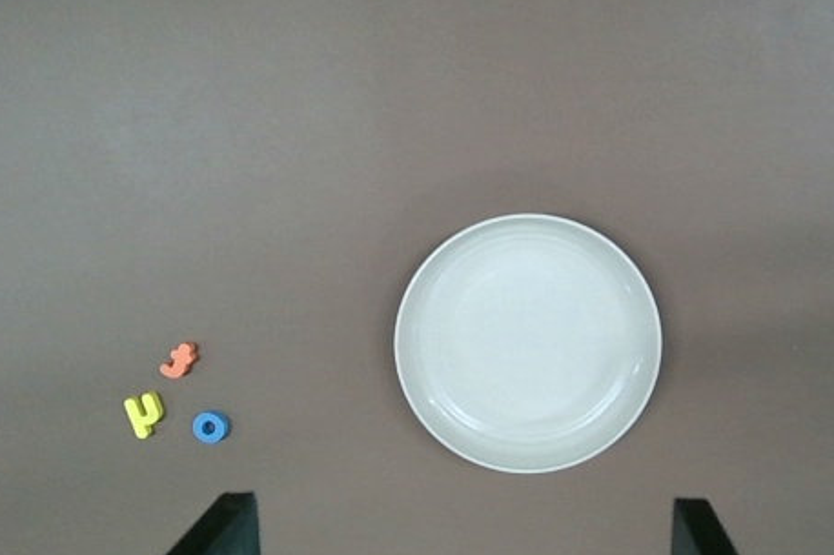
> Find the true width of the plate at pixel column 527, row 322. No need to be exact. Don't use digits.
twenty centimetres
